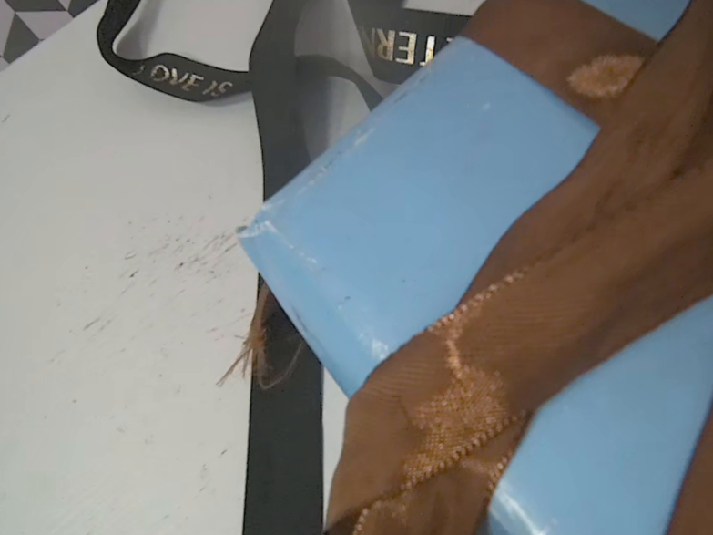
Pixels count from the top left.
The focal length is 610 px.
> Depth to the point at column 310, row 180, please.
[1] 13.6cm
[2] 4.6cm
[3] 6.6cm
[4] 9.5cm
[1] 13.6cm
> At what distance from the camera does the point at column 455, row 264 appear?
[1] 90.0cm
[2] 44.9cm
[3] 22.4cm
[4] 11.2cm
[4] 11.2cm
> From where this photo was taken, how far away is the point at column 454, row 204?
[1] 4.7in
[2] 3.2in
[1] 4.7in
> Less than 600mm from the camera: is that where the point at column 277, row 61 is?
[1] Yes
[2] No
[1] Yes
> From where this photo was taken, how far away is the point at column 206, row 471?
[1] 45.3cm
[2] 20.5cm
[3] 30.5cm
[2] 20.5cm
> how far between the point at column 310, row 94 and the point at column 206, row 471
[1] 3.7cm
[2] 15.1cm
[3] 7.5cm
[2] 15.1cm
